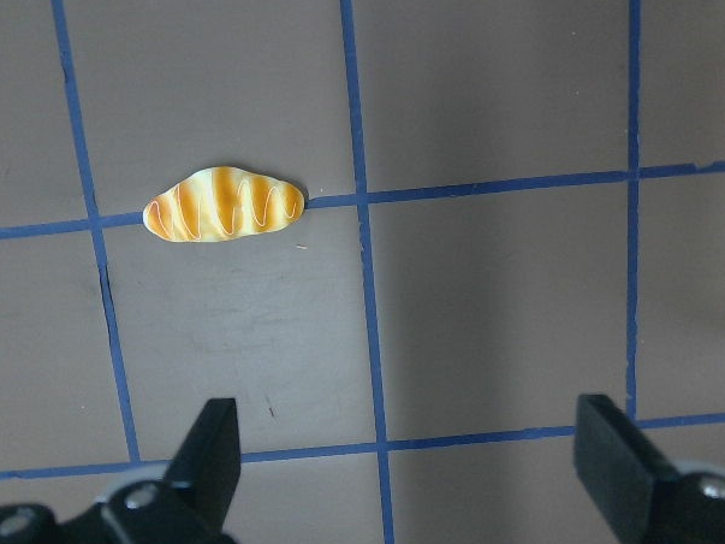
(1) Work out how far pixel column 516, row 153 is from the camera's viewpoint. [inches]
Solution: 19 inches.
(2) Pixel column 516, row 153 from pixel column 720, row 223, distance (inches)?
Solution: About 8 inches apart.
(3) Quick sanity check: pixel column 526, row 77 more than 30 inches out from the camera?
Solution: No
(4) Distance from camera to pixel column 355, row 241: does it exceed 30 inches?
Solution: No
